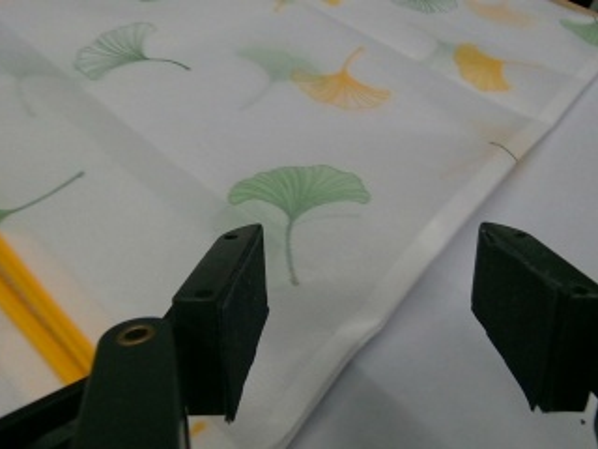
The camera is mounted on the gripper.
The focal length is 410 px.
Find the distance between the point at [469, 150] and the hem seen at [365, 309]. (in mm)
108 mm
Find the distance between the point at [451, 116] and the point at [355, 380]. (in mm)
155 mm
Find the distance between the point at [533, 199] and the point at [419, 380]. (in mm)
109 mm
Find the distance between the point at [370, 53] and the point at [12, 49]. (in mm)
205 mm
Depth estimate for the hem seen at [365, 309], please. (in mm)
150 mm
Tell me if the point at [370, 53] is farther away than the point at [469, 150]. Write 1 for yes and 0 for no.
1
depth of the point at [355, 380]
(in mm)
135 mm
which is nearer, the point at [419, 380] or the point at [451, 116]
the point at [419, 380]
